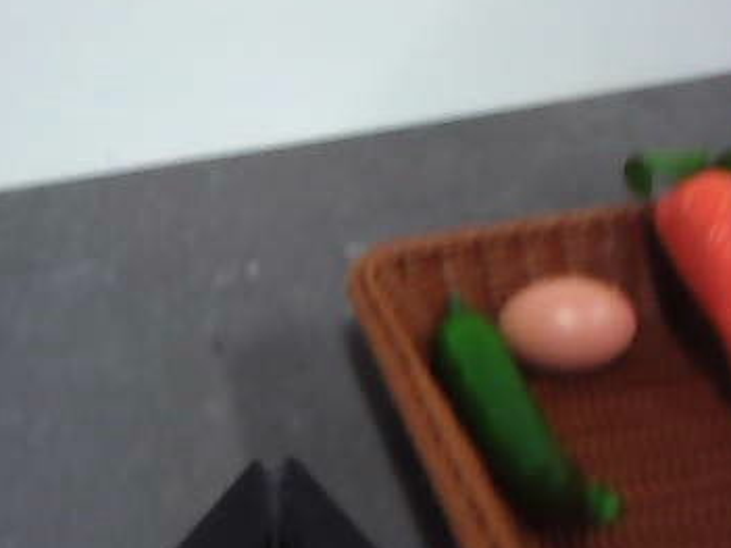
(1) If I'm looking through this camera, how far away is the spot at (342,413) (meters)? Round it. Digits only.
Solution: 0.45
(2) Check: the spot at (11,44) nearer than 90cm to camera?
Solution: Yes.
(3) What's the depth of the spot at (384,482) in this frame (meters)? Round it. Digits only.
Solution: 0.41
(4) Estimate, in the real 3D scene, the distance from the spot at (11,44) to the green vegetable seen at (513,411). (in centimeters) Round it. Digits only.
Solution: 50
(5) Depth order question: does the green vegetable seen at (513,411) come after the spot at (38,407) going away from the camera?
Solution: No.
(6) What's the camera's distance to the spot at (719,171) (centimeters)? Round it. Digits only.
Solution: 46
